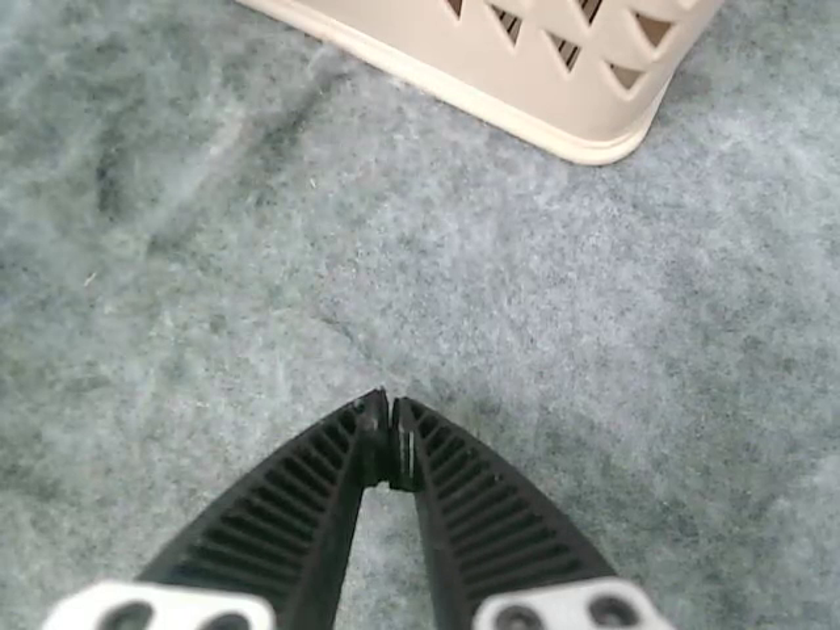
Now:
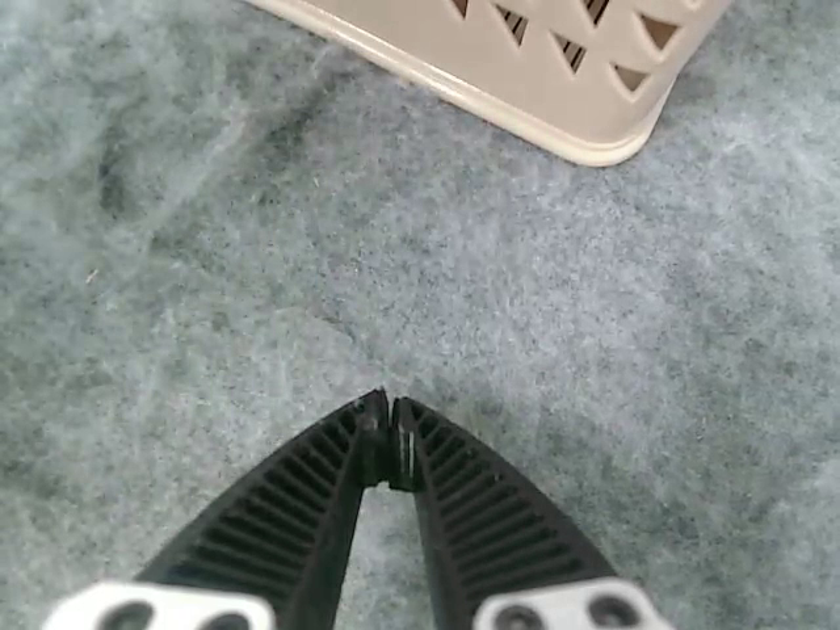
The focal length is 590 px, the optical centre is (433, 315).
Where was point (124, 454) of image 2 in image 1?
[122, 457]
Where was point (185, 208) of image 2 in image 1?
[182, 210]
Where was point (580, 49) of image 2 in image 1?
[576, 48]
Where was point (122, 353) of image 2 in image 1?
[120, 356]
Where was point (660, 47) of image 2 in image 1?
[655, 45]
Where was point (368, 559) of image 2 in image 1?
[367, 560]
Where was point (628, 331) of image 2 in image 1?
[626, 329]
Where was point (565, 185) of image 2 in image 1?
[562, 184]
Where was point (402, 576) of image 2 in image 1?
[402, 576]
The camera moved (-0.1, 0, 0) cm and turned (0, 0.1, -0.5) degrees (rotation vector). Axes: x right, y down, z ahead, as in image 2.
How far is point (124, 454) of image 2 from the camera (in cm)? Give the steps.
In image 1: (122, 457)
Lens distortion: small
With the camera's turn undone = (122, 457) rotated by (0, -0.1, 0.5) degrees = (119, 454)
Parallax in x = 119 - 124 = -5 px, too small to triangulate
Depth by eye: about 14.2 cm
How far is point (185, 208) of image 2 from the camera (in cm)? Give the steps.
In image 1: (182, 210)
Lens distortion: small
With the camera's turn undone = (182, 210) rotated by (0, -0.1, 0.5) degrees = (182, 208)
Parallax in x = 182 - 185 = -3 px, too small to triangulate
Depth by eye: about 16.1 cm
